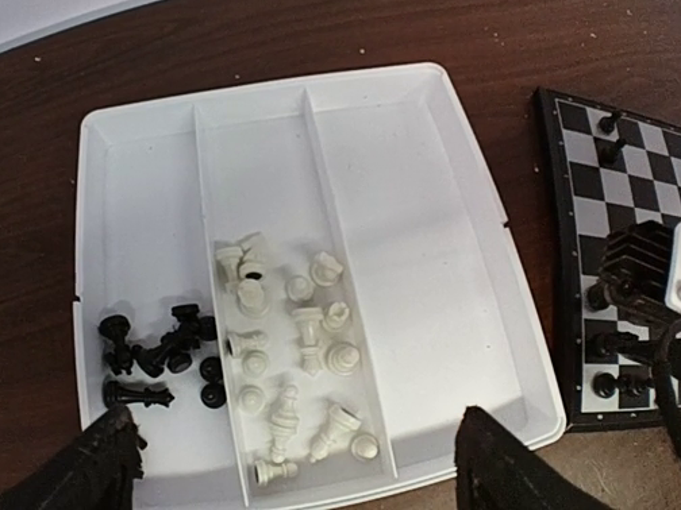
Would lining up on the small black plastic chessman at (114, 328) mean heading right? no
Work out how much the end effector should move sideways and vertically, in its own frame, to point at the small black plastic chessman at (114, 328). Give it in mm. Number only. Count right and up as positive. (-113, -92)
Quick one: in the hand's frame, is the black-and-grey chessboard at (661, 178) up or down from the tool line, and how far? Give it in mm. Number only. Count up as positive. -25
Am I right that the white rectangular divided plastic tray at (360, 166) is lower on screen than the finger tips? no
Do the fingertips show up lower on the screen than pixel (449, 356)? yes
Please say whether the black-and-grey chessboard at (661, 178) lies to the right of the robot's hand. yes
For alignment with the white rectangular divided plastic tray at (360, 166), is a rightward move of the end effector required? yes
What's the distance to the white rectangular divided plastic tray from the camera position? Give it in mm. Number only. 325
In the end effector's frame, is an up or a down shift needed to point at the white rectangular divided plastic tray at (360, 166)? down
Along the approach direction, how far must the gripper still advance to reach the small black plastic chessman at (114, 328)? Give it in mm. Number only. 138
